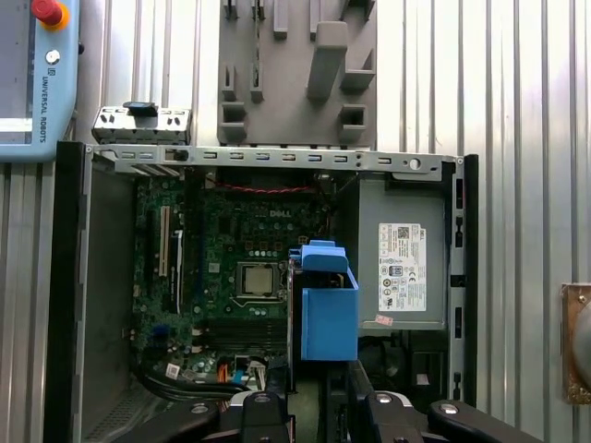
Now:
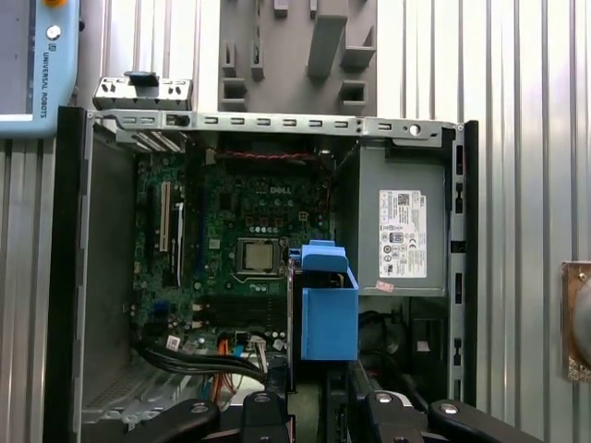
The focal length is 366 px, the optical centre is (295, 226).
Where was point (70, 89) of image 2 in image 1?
[69, 113]
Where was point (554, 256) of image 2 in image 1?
[554, 278]
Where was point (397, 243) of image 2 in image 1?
[397, 276]
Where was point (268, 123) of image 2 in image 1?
[267, 157]
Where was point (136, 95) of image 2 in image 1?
[135, 126]
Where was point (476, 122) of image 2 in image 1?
[475, 156]
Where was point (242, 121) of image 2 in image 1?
[241, 155]
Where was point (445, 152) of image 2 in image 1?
[445, 186]
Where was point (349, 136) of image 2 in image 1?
[348, 170]
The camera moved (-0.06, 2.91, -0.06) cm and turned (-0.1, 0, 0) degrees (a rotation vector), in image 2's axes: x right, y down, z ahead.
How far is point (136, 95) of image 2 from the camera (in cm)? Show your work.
Match in image 1: (135, 126)
Lens distortion: small
Without the rotation = (135, 126) rotated by (0.1, 0, 0) degrees = (135, 125)
Disparity in y = 125 − 95 = 30 px
Pixels from centre = 125 − 226 = -101 px
Depth = (focal length × move down − pixels from centre × move ahead) / disparity = (366 × 2.91 − (-101) × (-0.06)) / 30 = (1065.06 − 6.06) / 30 = 1059 / 30 = 35.3 cm
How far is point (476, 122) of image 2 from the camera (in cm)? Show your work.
Match in image 1: (475, 156)
Lens distortion: small
Without the rotation = (475, 156) rotated by (0.1, 0, 0) degrees = (475, 155)
Disparity in y = 155 − 122 = 33 px
Pixels from centre = 155 − 226 = -71 px
Depth = (focal length × move down − pixels from centre × move ahead) / disparity = (366 × 2.91 − (-71) × (-0.06)) / 33 = (1065.06 − 4.26) / 33 = 1060.8 / 33 = 32.1 cm
